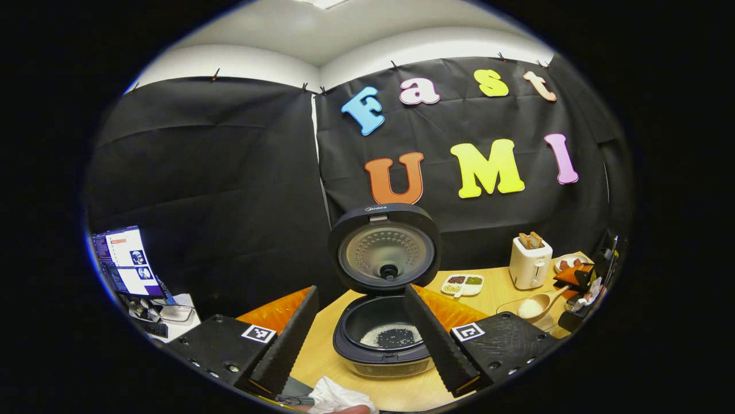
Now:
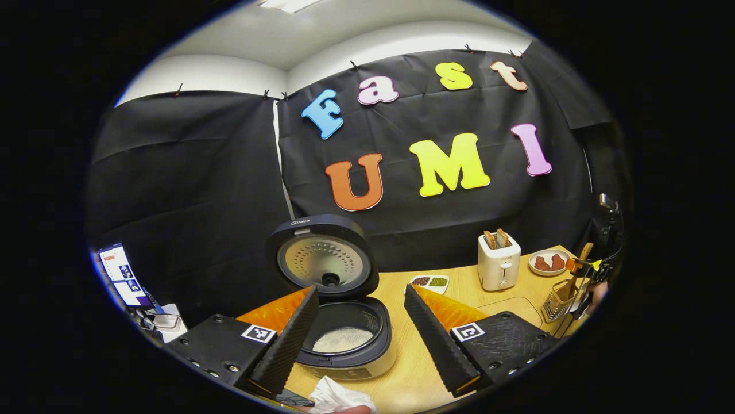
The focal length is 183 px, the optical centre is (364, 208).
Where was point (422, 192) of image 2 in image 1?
[461, 193]
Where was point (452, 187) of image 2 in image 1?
[490, 191]
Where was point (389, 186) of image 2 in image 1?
[429, 185]
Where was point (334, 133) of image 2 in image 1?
[375, 130]
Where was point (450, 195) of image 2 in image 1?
[487, 198]
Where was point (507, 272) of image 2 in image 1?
[539, 272]
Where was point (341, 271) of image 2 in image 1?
[402, 262]
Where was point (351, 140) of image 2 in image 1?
[392, 137]
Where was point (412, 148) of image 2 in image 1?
[453, 150]
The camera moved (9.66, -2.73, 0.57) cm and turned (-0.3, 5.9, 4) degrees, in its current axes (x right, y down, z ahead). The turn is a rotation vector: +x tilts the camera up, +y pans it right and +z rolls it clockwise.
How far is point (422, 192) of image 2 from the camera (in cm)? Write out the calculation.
Same point in image 1: (461, 193)
Lens distortion: too large to triangulate
Estimated depth ~ 74.9 cm
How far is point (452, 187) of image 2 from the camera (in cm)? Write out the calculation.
Same point in image 1: (490, 191)
Lens distortion: too large to triangulate
Estimated depth ~ 69.7 cm
